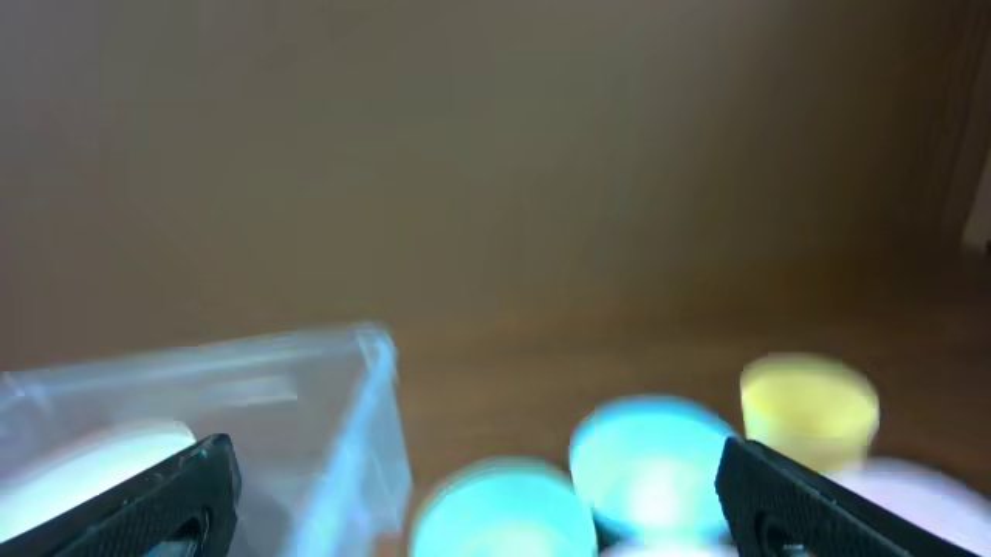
**Question:** What is the depth gap between the gripper fingertips and the yellow cup seen at (810, 399), along the approach direction only?
**Answer:** 221 mm

**Question:** How distant is the container seen at (290, 392) from the gripper fingertips?
**Answer:** 368 mm

**Question:** How far forward must the end effector still travel before its fingertips come level with the blue bowl seen at (648, 441)?
**Answer:** 243 mm

**Question:** gripper has to go right for the yellow cup seen at (810, 399)? (yes/no)
**Answer:** Yes

**Question:** Which way, and how far, should the hand shift sideways to be centered on the blue bowl seen at (648, 441)?
**Answer:** Right: 125 mm

